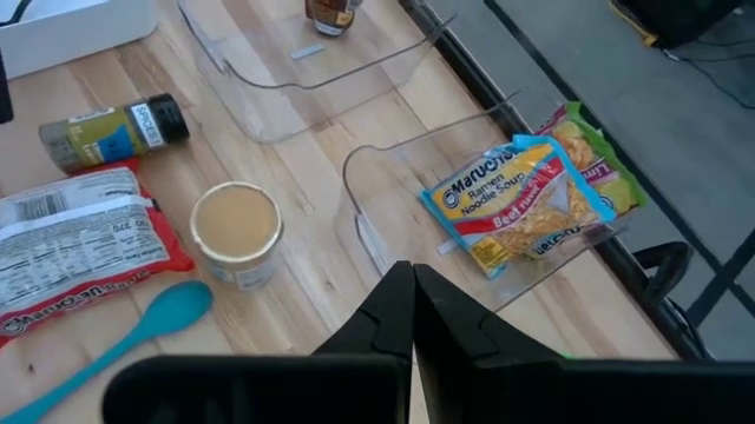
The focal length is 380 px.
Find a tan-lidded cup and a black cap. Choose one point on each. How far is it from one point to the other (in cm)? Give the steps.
Tan-lidded cup: at (240, 264), depth ≈ 25.0 cm
Black cap: at (163, 105), depth ≈ 34.4 cm
Difference in the image plane ≈ 16.7 cm
Depth difference = 34.4 - 25.0 = 9.4 cm
Straight-line distance = sqrt(difference in the image plane^2 + depth difference^2) = sqrt(16.7^2 + 9.4^2) = 19.2 cm
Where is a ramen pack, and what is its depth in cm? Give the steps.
Location: (520, 196)
Opposite edges: (458, 243), (576, 168)
Size in pixels = sqrt((576 - 458)^2 + (243 - 168)^2) = 140 px
Real size ≈ 13.3 cm
Depth = focal length * real size / size in pixels = 380 * 13.3 / 140 = 36.1 cm
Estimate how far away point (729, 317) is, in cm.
168.9
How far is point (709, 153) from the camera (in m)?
2.100
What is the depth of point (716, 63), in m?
2.457
